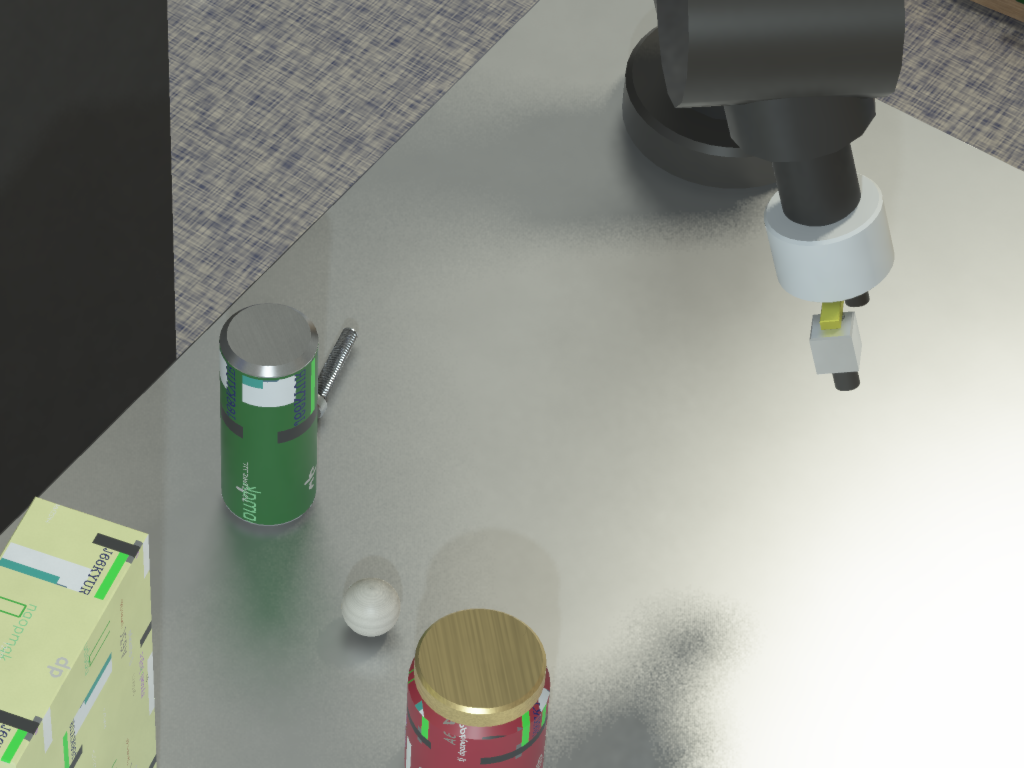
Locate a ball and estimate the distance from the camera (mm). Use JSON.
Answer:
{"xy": [371, 606], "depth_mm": 2110}

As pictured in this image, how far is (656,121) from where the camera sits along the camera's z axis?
235.5cm

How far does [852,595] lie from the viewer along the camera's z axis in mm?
2167

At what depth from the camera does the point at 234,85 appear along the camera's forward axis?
339.4 centimetres

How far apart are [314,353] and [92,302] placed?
2.842 ft

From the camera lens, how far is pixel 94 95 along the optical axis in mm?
2783

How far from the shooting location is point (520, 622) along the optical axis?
2.023 meters

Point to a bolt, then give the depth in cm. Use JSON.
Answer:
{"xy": [334, 366], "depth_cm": 224.4}

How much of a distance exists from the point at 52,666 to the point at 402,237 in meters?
0.575

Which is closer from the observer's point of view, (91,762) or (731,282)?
(91,762)

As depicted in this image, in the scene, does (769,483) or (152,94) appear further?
(152,94)

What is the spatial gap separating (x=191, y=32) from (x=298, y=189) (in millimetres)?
212

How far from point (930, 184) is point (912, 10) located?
1.143m

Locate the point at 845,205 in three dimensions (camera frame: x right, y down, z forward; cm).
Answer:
(16.9, -9.0, 198.4)

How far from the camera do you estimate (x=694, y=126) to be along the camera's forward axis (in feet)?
7.718

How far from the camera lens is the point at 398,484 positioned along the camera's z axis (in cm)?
220.4

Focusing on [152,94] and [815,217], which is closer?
[815,217]

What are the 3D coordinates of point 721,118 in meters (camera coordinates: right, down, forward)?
(0.126, -0.160, 2.357)

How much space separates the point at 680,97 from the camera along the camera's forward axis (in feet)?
6.265
